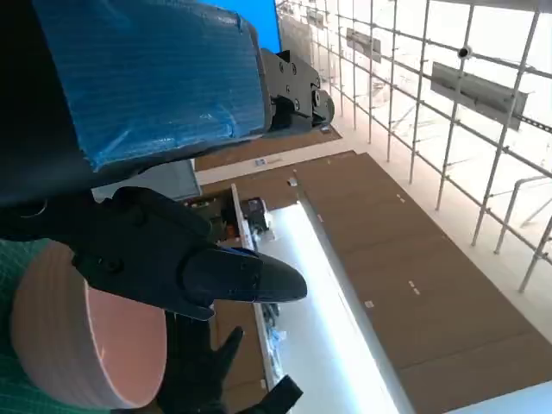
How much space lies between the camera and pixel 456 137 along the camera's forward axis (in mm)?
3063

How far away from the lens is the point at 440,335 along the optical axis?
2071 mm

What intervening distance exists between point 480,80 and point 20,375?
10.268 ft

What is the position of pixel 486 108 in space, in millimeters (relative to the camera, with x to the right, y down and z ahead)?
(1640, -781, 2593)

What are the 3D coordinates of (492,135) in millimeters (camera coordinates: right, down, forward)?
(1740, -588, 2687)

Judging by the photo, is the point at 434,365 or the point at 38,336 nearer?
the point at 38,336

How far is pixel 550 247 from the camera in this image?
2438mm

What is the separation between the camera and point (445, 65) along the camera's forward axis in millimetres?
2896

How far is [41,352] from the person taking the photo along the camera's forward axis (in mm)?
261

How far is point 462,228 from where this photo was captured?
2.971m

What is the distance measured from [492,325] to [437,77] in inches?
83.34

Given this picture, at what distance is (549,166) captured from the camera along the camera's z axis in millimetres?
2321

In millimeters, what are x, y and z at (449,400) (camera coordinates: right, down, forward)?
(939, 1029, 1798)

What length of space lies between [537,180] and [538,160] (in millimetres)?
157

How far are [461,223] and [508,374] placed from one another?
145.9cm

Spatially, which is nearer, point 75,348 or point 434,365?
point 75,348

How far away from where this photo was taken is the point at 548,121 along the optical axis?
2199 millimetres

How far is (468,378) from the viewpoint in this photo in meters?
1.864

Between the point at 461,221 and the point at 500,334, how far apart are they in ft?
4.067

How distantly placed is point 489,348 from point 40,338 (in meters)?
2.357

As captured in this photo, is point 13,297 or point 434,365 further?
point 434,365
